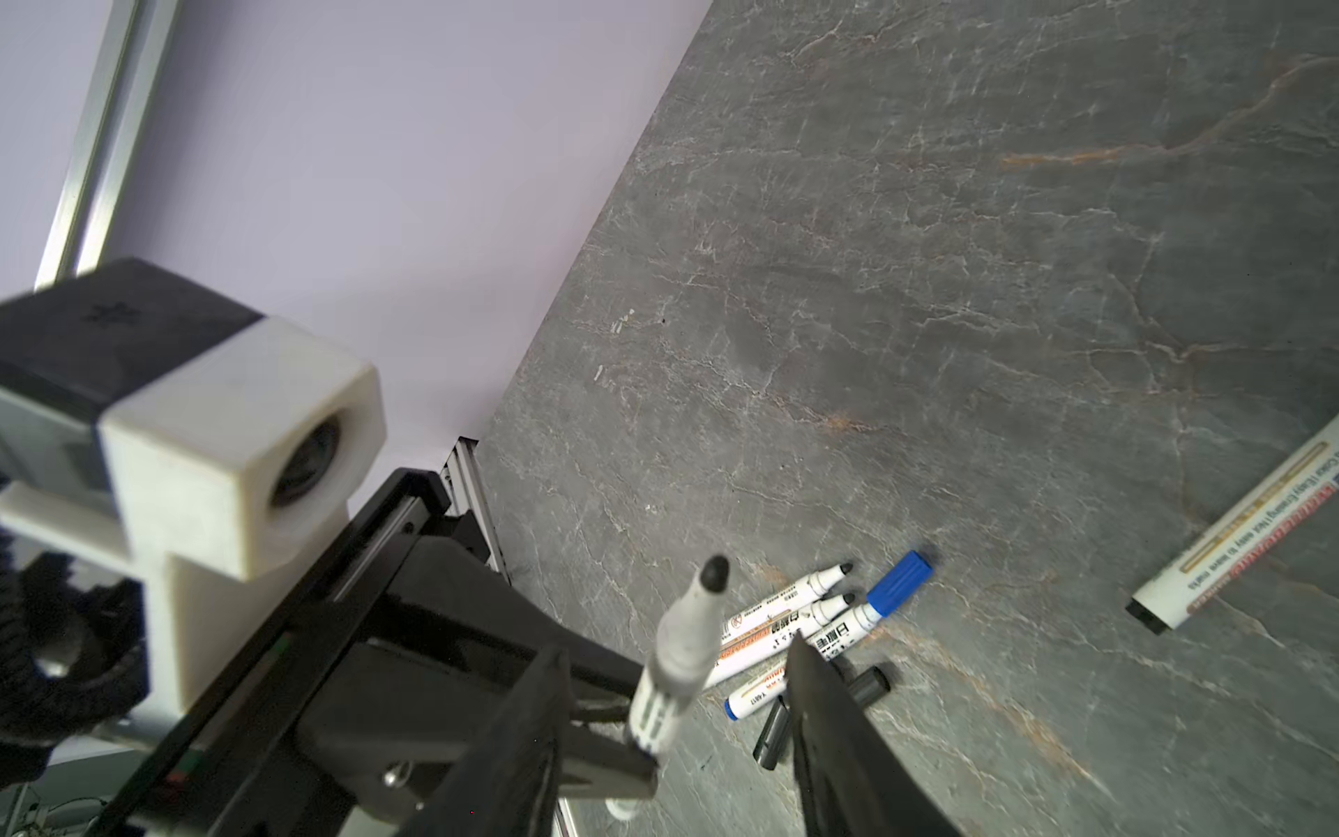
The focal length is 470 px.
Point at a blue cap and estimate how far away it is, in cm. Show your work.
Pixel: (913, 570)
Edge pixels: (875, 609), (924, 559)
Size in the image = √((924 − 875)² + (609 − 559)²) = 70 px
Physical size ≈ 3.4 cm
Distance = focal length × physical size ÷ size in the image = 470 × 3.4 ÷ 70 = 22.8 cm
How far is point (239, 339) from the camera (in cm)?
7.7
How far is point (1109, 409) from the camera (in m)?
0.210
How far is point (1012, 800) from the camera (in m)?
0.199
